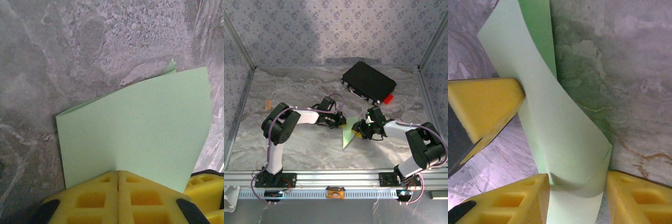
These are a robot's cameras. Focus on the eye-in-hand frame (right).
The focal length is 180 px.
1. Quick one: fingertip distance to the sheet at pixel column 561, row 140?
2.3 cm
